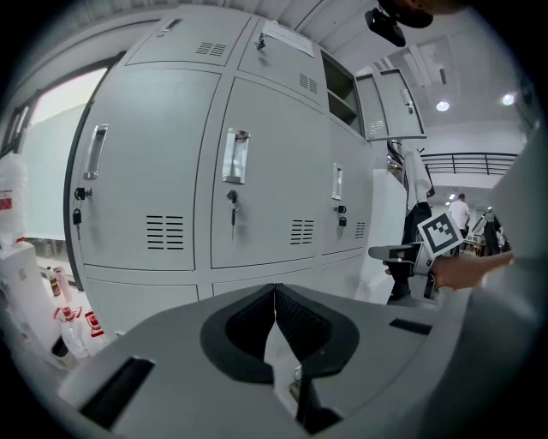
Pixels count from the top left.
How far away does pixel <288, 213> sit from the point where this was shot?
290 mm
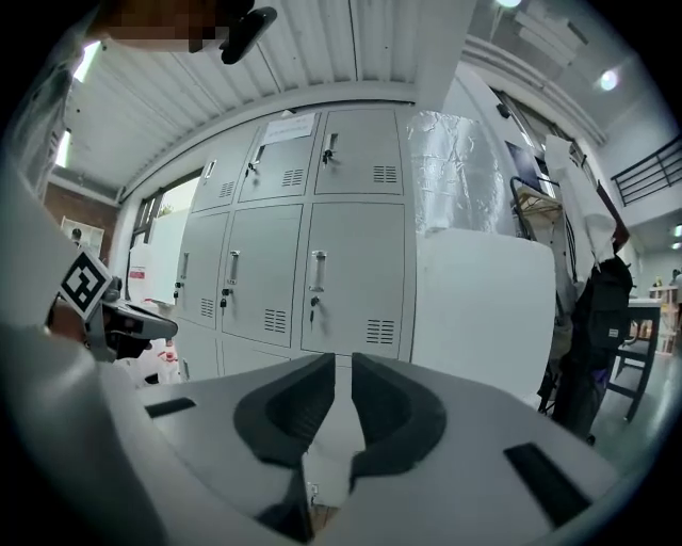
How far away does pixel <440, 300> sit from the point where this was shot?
332 mm
